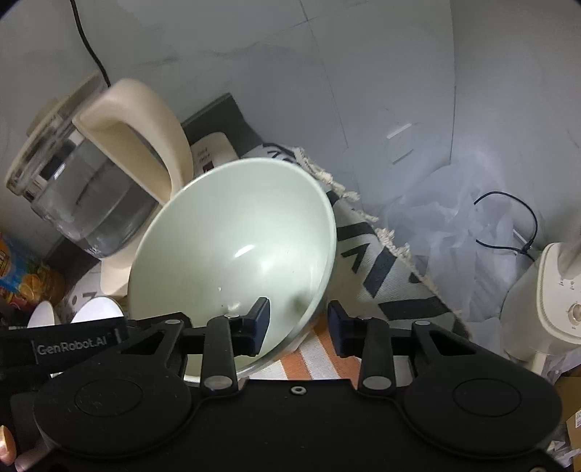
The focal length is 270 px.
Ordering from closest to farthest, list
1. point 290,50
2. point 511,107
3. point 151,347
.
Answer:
point 151,347 < point 290,50 < point 511,107

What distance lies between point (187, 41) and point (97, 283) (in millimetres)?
355

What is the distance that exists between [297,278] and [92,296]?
1.005ft

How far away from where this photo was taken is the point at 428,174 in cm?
76.8

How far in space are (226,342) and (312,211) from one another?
10.4 cm

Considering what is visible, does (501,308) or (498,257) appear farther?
(498,257)

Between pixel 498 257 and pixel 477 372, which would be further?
pixel 498 257

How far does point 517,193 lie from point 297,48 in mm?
681

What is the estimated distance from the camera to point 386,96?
0.497 meters

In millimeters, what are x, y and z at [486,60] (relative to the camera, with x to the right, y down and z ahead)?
(434, -416, 405)

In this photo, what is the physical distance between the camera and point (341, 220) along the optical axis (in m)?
0.224

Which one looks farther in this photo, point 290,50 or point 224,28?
point 290,50

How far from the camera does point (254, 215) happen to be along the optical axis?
0.206m

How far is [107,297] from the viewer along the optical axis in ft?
0.763

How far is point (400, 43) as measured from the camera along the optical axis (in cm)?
41.3

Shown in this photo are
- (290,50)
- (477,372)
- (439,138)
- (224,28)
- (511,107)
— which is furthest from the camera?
(439,138)

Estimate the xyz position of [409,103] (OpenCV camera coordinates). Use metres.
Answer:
(0.258, -0.319, 0.537)

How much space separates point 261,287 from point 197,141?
0.875 ft

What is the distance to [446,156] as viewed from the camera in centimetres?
75.4

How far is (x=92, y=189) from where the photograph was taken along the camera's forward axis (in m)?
0.180

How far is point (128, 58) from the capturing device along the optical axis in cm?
24.3

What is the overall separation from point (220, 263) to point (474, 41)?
2.278 ft

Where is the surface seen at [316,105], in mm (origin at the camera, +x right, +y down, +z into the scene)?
(32, -243, 445)
